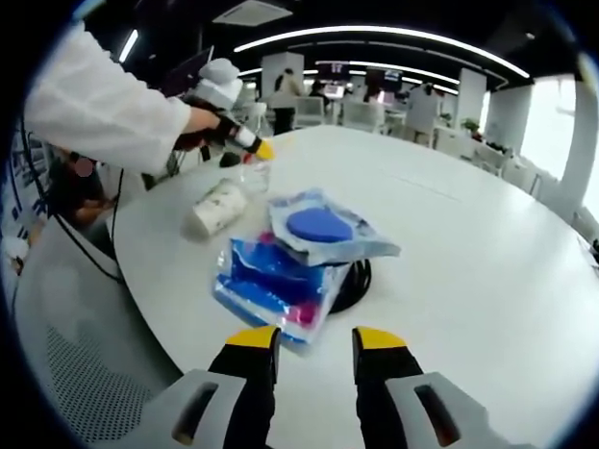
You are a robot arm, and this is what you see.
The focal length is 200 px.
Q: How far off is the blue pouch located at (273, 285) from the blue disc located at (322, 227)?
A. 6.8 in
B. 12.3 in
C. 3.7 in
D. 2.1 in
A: C
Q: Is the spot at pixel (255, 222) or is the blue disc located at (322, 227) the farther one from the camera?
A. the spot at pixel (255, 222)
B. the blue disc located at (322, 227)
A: A
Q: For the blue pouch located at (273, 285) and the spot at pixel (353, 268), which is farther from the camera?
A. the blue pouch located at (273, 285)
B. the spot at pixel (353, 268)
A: B
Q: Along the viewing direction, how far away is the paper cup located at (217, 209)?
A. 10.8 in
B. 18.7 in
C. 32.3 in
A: A
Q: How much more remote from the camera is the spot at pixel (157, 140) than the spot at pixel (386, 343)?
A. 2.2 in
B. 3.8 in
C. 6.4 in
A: B
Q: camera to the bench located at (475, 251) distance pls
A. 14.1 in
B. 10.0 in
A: B
